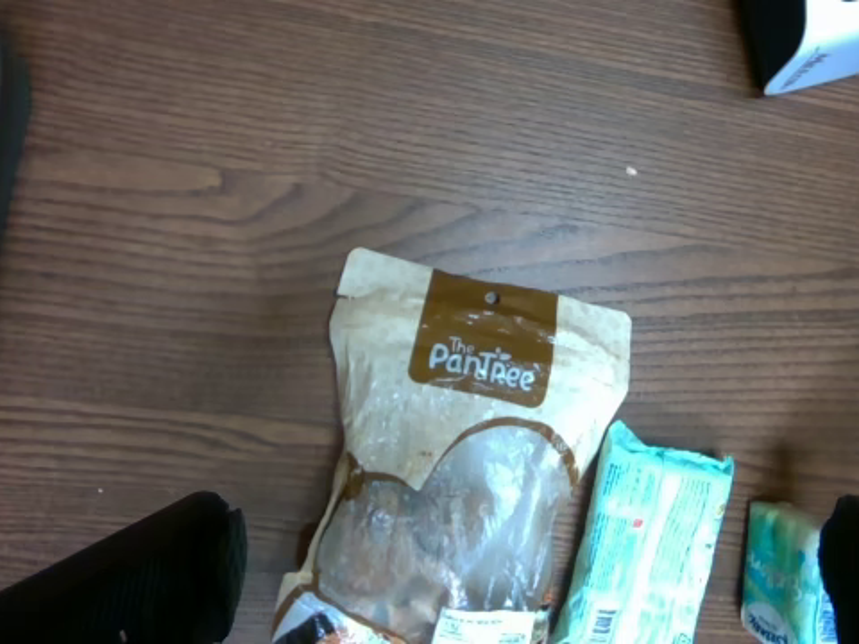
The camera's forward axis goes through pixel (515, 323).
- x, y, z in centimetres of the small teal pack relative to the camera (x right, y down, z forward)?
= (14.3, 13.4, 31.0)
- Measured from the gripper fingertips, where does the white scanner sit? Use centimetres and the camera axes x right, y down, z forward, and give x, y, z.
= (16.2, -17.8, 19.4)
- State the position of the flat teal packet relative to the fingertips of the gripper as x, y, z values in centimetres, with the camera axes being x right, y down, z forward.
= (7.3, 7.4, 21.1)
